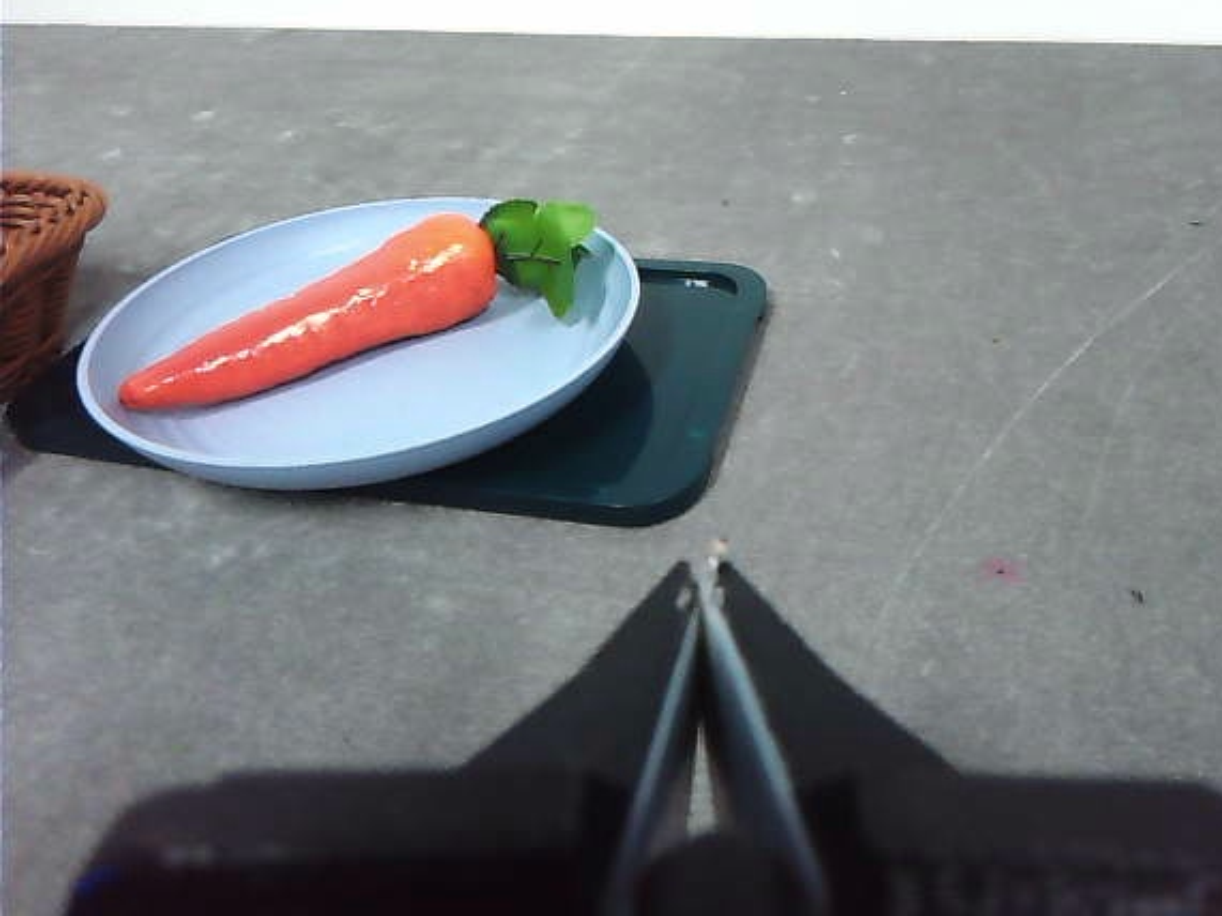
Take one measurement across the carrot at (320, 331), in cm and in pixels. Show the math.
Actual size ≈ 12.9 cm
Edges: (167, 408), (492, 245)
Apparent size = √((492 - 167)² + (408 - 245)²) = 364 px
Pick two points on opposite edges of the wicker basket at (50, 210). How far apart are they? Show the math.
Actual size ≈ 7.5 cm
Edges: (53, 174), (53, 358)
Apparent size = 358 - 174 = 184 px
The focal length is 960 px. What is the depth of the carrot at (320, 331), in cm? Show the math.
Depth = focal length · actual size / apparent size = 960 · 12.9 / 364 = 34.0 cm
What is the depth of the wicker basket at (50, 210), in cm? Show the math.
Depth = focal length · actual size / apparent size = 960 · 7.5 / 184 = 39.1 cm
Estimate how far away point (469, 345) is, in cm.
38.2
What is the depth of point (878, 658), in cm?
26.2
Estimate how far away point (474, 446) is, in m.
0.308
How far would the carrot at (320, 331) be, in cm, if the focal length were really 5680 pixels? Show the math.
Depth = focal length · actual size / apparent size = 5680 · 12.9 / 364 = 201.3 cm
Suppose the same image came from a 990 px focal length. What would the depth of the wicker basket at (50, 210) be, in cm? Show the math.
Depth = focal length · actual size / apparent size = 990 · 7.5 / 184 = 40.4 cm
